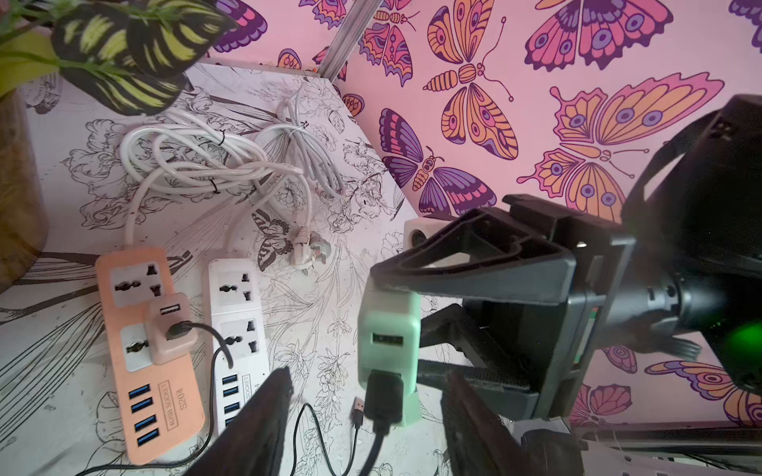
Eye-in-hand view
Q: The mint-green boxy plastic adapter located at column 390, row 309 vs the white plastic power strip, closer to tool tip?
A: closer: the mint-green boxy plastic adapter
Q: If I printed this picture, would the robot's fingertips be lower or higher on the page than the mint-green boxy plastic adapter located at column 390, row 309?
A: lower
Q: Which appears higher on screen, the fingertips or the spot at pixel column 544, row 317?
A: the spot at pixel column 544, row 317
